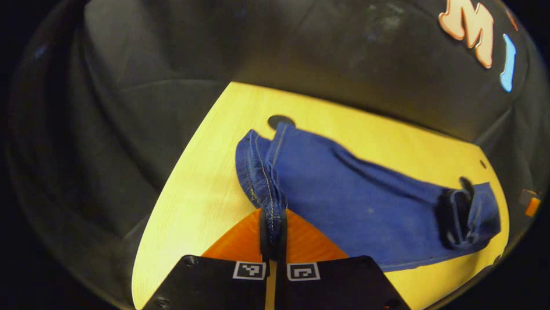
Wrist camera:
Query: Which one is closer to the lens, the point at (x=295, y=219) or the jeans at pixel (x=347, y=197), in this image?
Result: The point at (x=295, y=219) is nearer.
